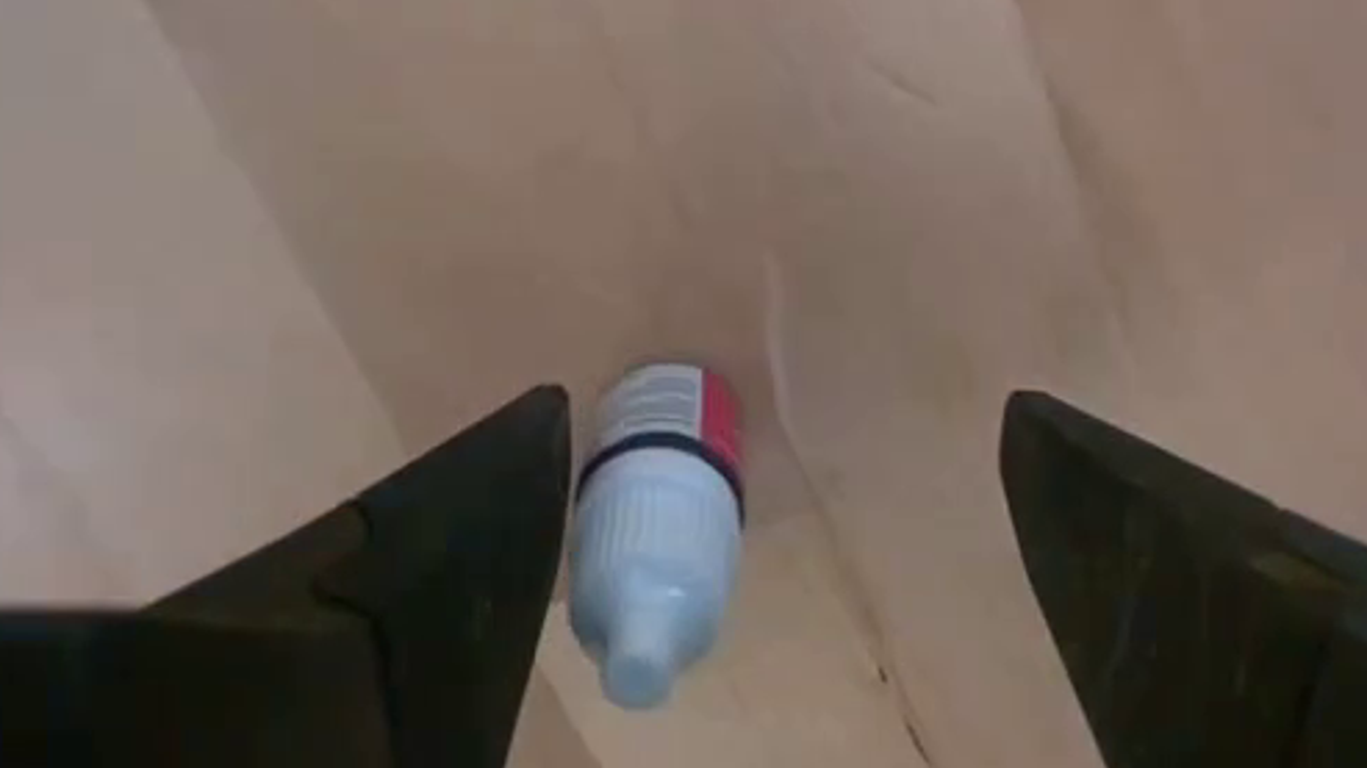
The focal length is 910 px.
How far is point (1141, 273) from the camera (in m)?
0.113
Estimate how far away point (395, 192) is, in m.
0.110
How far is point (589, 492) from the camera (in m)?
0.089
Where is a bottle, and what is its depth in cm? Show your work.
Location: (652, 503)
Edges: (572, 523), (742, 549)
Size in the image = √((742 − 572)² + (549 − 523)²) = 172 px
Actual size ≈ 1.7 cm
Depth = focal length × actual size ÷ size in the image = 910 × 1.7 ÷ 172 = 9.0 cm
